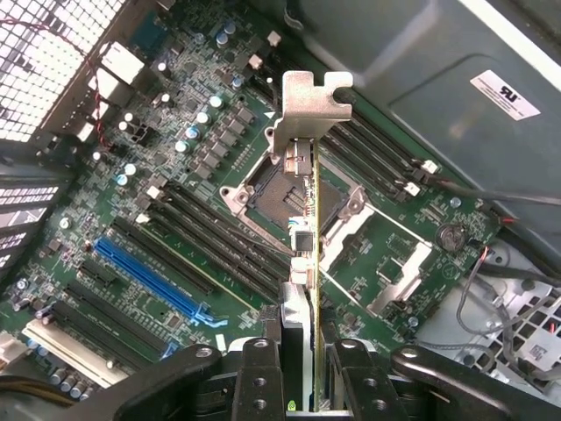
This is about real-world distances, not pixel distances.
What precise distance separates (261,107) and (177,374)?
20.8 cm

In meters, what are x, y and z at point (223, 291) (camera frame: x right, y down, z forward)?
(-0.044, 0.060, 0.268)

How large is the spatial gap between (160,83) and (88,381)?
0.784 feet

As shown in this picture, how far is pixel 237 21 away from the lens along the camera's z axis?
25.0 centimetres

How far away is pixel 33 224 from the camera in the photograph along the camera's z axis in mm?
249

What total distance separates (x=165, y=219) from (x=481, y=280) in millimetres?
267

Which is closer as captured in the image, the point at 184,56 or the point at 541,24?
the point at 541,24

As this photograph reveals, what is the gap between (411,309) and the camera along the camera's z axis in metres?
0.264

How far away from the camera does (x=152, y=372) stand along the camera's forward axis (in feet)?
0.286

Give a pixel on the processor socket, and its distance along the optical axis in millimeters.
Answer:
(276, 189), 260 millimeters

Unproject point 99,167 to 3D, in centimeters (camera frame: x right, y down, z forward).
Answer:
(-13.5, -3.6, 25.7)

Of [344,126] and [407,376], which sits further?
[344,126]

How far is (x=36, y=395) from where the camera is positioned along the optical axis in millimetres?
258

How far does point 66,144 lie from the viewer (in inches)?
9.39

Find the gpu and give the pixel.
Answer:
(302,219)

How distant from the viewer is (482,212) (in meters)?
0.270

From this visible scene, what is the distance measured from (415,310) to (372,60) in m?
0.191

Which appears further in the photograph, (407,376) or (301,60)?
(301,60)

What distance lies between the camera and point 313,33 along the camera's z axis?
23.8 centimetres
